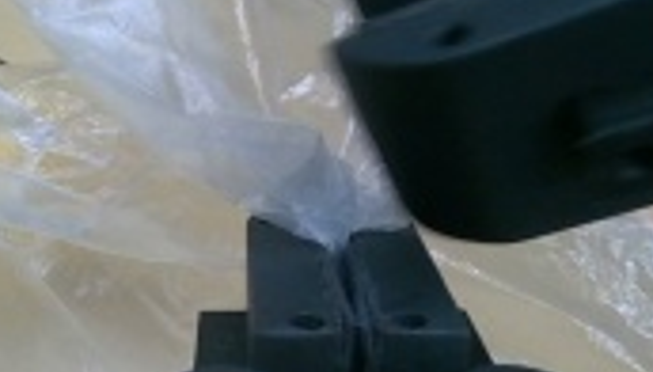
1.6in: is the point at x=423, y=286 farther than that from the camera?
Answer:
yes
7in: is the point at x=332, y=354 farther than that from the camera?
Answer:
no
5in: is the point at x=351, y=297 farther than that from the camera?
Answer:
no
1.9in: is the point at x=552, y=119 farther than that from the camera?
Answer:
yes
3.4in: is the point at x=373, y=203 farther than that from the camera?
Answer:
yes
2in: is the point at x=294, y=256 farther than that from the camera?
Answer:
yes
